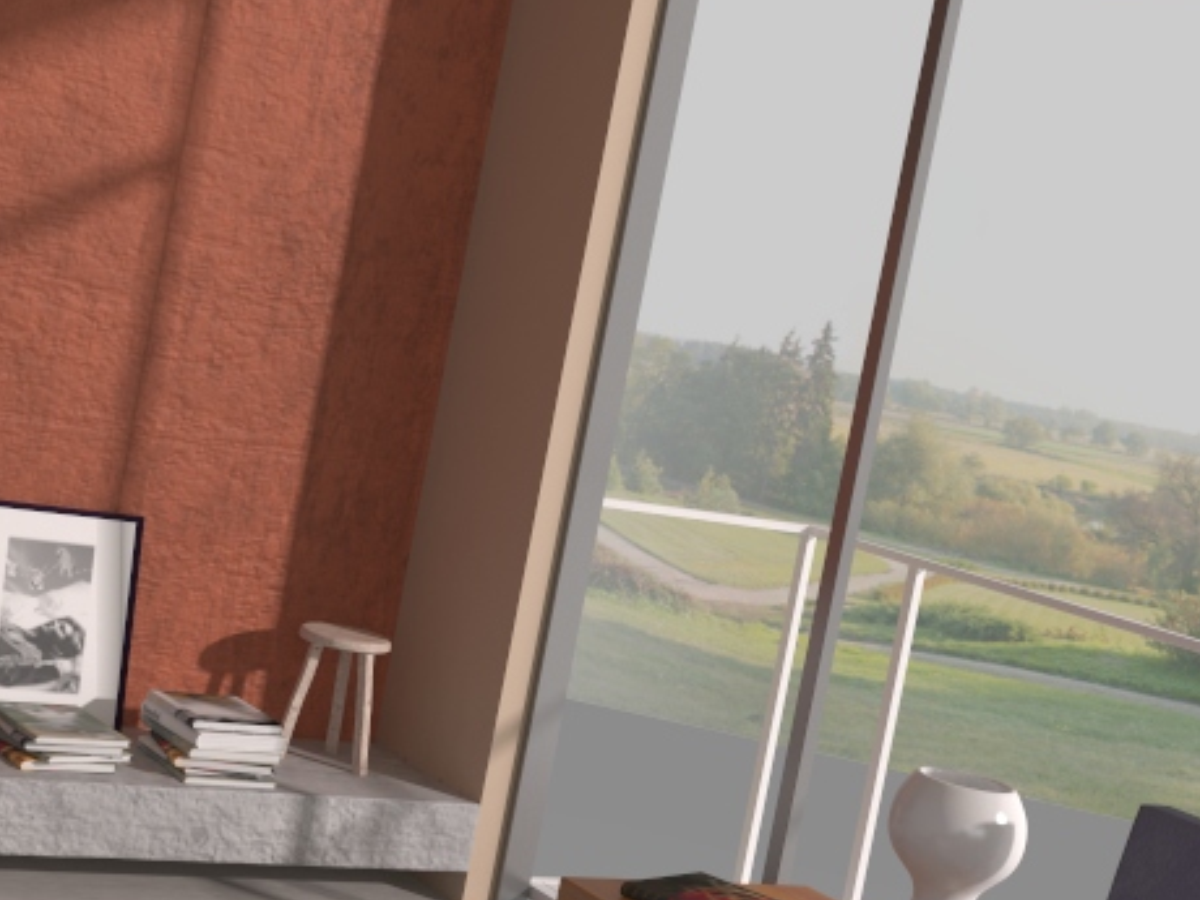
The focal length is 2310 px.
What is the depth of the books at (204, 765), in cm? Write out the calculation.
Opposite edges: (134, 741), (272, 782)
Actual size ≈ 35.3 cm
Apparent size = √((272 - 134)² + (782 - 741)²) = 144 px
Depth = focal length · actual size / apparent size = 2310 · 35.3 / 144 = 566.3 cm
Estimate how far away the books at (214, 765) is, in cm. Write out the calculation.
Opposite edges: (135, 742), (273, 771)
Actual size ≈ 34.5 cm
Apparent size = √((273 - 135)² + (771 - 742)²) = 141 px
Depth = focal length · actual size / apparent size = 2310 · 34.5 / 141 = 565.2 cm
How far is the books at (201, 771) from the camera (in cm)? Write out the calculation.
Opposite edges: (132, 753), (272, 787)
Actual size ≈ 35.5 cm
Apparent size = √((272 - 132)² + (787 - 753)²) = 144 px
Depth = focal length · actual size / apparent size = 2310 · 35.5 / 144 = 569.5 cm
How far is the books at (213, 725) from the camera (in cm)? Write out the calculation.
Opposite edges: (142, 714), (285, 734)
Actual size ≈ 35.6 cm
Apparent size = √((285 - 142)² + (734 - 714)²) = 144 px
Depth = focal length · actual size / apparent size = 2310 · 35.6 / 144 = 571.1 cm
